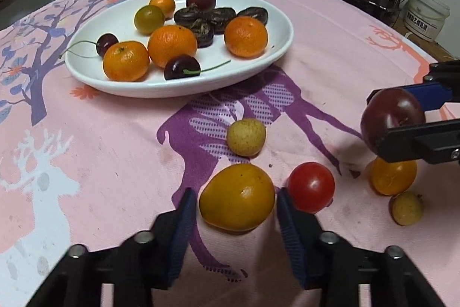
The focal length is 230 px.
The white plate at 117,18 is the target. Which way does the small yellow fruit at 245,135 have to move in the image to reach it, right or left?
left

Quick one: the small yellow fruit at 245,135 narrower than 0.06m? (Y/N)
Y

The white plate at 117,18 is the goal; which way does the red tomato at 310,184 move relative to the camera: farther or closer?
farther

In the wrist camera image, which vertical direction is the red tomato at 310,184 from the white plate at 117,18? Reply with down or up.
down

quick one: in the image, would the small yellow fruit at 245,135 go down or up to get to the red tomato at 310,184?
down

As the image shows it, is the white plate at 117,18 left or right of the red tomato at 310,184?
left

Would carrying the white plate at 117,18 to the small yellow fruit at 245,135 move it farther from the camera or closer to the camera?
closer

